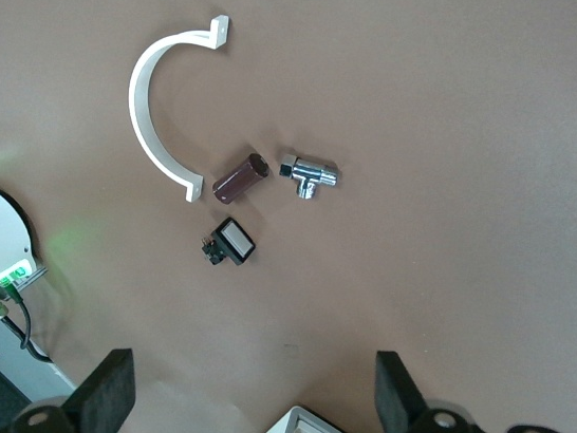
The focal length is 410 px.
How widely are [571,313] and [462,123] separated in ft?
0.758

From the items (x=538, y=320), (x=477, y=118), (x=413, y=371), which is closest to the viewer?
(x=477, y=118)

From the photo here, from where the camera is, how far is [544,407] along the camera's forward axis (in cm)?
48.0

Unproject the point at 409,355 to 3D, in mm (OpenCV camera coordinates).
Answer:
(149, 172, 505)

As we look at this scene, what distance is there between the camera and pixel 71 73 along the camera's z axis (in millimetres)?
464

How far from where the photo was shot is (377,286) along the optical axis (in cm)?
47.3

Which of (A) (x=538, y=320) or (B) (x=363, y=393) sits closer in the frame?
(A) (x=538, y=320)

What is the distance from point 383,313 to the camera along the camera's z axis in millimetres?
488

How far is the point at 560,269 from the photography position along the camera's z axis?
40.1 centimetres

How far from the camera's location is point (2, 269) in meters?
0.586

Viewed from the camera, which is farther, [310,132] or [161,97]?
[161,97]

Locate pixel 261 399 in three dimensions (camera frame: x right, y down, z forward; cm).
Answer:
(-4.2, 28.5, 63.3)

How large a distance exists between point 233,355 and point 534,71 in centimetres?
50.8

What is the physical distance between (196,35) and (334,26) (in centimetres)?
13.0

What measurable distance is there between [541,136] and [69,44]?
1.594ft

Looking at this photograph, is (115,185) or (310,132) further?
(115,185)

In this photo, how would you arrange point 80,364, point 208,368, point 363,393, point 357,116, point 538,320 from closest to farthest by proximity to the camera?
point 357,116 → point 538,320 → point 363,393 → point 208,368 → point 80,364

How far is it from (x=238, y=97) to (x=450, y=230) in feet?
0.836

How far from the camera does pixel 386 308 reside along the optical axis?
0.484 m

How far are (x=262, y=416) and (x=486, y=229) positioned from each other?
0.460 metres

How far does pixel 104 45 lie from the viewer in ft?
1.430

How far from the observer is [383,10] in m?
0.345

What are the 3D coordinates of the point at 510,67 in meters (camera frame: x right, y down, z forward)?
(0.182, -0.122, 0.337)
